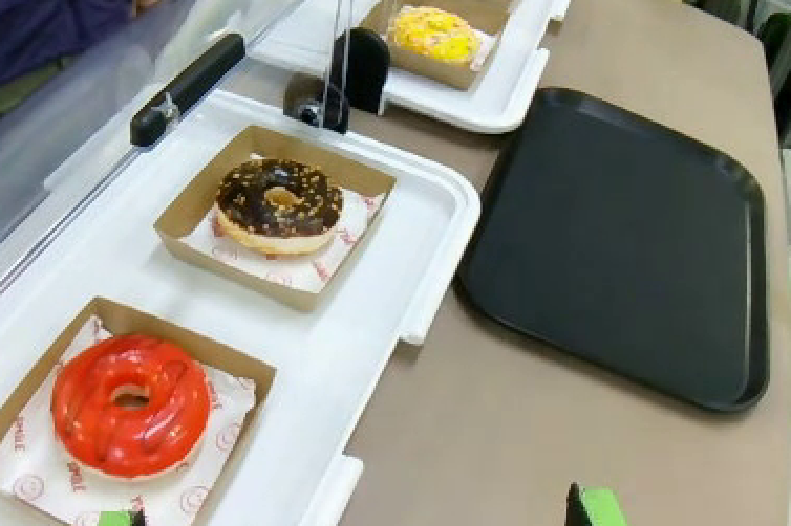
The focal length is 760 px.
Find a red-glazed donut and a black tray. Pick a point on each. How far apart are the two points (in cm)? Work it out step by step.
Red-glazed donut: pixel (116, 439), depth ≈ 40.4 cm
Black tray: pixel (620, 244), depth ≈ 60.2 cm
Offset in the image plane ≈ 38.9 cm
Depth offset = 60.2 - 40.4 = 19.8 cm
Total distance = √(offset in the image plane² + depth offset²) = √(38.9² + 19.8²) = 43.6 cm
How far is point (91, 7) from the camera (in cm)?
69.3
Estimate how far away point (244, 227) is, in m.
0.530
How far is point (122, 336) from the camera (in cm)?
45.1
